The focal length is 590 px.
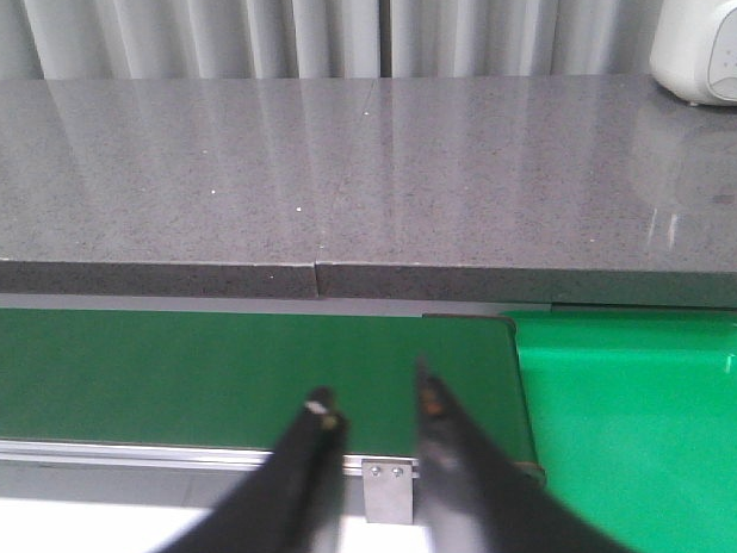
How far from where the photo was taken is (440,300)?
56.3 cm

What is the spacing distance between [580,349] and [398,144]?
37.6 cm

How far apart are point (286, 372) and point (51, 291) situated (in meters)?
0.29

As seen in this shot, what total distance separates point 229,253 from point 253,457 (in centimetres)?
22.9

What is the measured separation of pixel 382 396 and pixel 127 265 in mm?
290

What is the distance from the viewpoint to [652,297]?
0.54m

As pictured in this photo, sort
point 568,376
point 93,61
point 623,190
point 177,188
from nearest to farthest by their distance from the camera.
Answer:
1. point 568,376
2. point 623,190
3. point 177,188
4. point 93,61

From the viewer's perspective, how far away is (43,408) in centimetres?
44.2

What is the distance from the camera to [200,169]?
0.74 meters

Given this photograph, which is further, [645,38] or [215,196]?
[645,38]

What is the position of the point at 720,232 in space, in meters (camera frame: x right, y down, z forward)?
(0.339, -0.042, 0.571)

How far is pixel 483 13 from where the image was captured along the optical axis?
3.415ft

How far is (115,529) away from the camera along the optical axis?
43.8 centimetres

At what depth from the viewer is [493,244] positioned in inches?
22.34

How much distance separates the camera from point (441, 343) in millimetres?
484

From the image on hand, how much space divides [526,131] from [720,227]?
0.31m

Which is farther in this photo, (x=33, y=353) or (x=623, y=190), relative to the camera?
(x=623, y=190)

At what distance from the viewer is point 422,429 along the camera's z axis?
3.95 inches

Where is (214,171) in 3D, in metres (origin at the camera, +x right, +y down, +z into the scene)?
(-0.195, -0.133, 0.740)

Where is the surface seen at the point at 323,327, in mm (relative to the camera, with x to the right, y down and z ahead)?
(-39, 44, 507)

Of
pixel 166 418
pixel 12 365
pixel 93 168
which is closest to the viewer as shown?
pixel 166 418

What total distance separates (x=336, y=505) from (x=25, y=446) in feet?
1.32

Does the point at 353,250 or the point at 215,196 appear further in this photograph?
the point at 215,196
